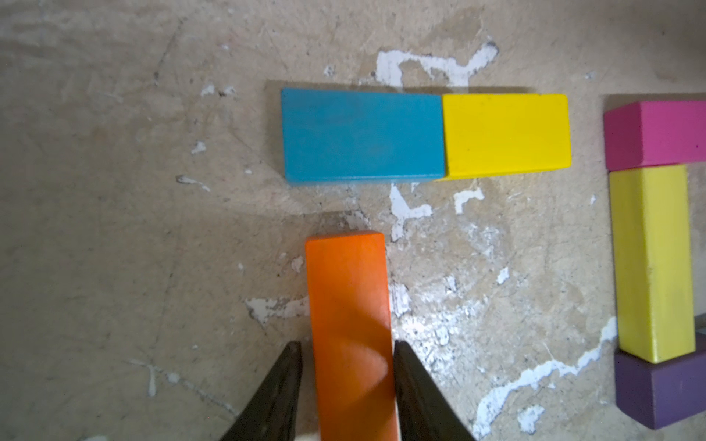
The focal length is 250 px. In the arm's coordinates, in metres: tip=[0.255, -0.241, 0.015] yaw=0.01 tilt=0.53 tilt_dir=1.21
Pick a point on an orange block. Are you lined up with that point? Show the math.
Orange block: at (346, 262)
Going straight down, the gripper lands at: (350, 356)
Offset right in the picture ≈ -0.005 m
Offset up in the picture ≈ 0.036 m
Picture right, in the arm's axes = (cos(yaw), sin(yaw)) = (cos(0.01), sin(0.01)) = (1.000, 0.010)
Picture up, in the arm's axes = (-sin(yaw), cos(yaw)) = (-0.010, 1.000)
Move = offset right · picture right + offset up · picture up = -0.005 · (1.000, 0.010) + 0.036 · (-0.010, 1.000) = (-0.005, 0.036) m
Goal = tip + move = (0.255, -0.241) + (-0.005, 0.036) = (0.250, -0.205) m
Length of the move = √((-0.005)² + 0.036²) = 0.036 m
Lined up (within 0.02 m)? 0.036 ≥ 0.02, so no
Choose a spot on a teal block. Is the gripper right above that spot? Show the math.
Teal block: at (354, 135)
Going straight down, the gripper lands at: (350, 356)
Offset right in the picture ≈ -0.001 m
Offset up in the picture ≈ 0.077 m
Picture right, in the arm's axes = (cos(yaw), sin(yaw)) = (cos(0.01), sin(0.01)) = (1.000, 0.010)
Picture up, in the arm's axes = (-sin(yaw), cos(yaw)) = (-0.010, 1.000)
Move = offset right · picture right + offset up · picture up = -0.001 · (1.000, 0.010) + 0.077 · (-0.010, 1.000) = (-0.002, 0.077) m
Goal = tip + move = (0.255, -0.241) + (-0.002, 0.077) = (0.253, -0.164) m
Length of the move = √((-0.002)² + 0.077²) = 0.077 m
Lined up (within 0.02 m)? 0.077 ≥ 0.02, so no
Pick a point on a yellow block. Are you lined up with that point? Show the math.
Yellow block: at (641, 182)
Going straight down, the gripper lands at: (350, 356)
Offset right in the picture ≈ 0.142 m
Offset up in the picture ≈ 0.066 m
Picture right, in the arm's axes = (cos(yaw), sin(yaw)) = (cos(0.01), sin(0.01)) = (1.000, 0.010)
Picture up, in the arm's axes = (-sin(yaw), cos(yaw)) = (-0.010, 1.000)
Move = offset right · picture right + offset up · picture up = 0.142 · (1.000, 0.010) + 0.066 · (-0.010, 1.000) = (0.141, 0.067) m
Goal = tip + move = (0.255, -0.241) + (0.141, 0.067) = (0.396, -0.174) m
Length of the move = √(0.141² + 0.067²) = 0.156 m
Lined up (within 0.02 m)? 0.156 ≥ 0.02, so no
